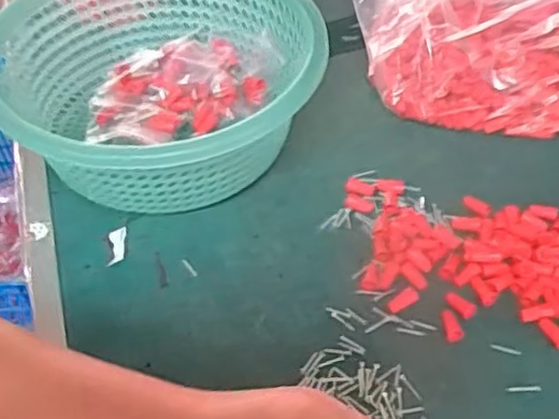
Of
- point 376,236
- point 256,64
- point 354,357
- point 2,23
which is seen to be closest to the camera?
point 354,357

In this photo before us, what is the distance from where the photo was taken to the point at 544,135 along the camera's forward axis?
61.7 centimetres

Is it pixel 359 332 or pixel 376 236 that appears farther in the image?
pixel 376 236

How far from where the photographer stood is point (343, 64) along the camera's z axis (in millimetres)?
707

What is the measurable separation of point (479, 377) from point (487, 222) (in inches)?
5.43

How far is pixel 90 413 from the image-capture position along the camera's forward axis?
0.327 meters

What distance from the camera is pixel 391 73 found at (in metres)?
0.655

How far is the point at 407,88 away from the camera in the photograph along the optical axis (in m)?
0.632

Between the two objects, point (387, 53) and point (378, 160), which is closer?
point (378, 160)

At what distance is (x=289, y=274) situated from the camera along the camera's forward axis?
20.68 inches

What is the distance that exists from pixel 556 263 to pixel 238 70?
1.185 feet

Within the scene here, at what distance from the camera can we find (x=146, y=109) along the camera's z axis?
2.071ft

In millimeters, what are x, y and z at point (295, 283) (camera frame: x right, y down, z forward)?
(12, 57, 518)

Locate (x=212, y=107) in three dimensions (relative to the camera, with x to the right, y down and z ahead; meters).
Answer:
(-0.063, -0.095, 0.641)

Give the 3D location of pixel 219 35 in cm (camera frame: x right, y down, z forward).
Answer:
(-5.9, -17.1, 68.0)

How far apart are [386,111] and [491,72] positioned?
0.102m

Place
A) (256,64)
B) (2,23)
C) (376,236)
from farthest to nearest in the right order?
(256,64), (2,23), (376,236)

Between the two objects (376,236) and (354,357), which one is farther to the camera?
(376,236)

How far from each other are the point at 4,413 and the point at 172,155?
204 mm

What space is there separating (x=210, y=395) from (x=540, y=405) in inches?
9.29

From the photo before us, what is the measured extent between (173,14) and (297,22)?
0.457 ft

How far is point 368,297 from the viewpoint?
504mm

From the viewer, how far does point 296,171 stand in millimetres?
604
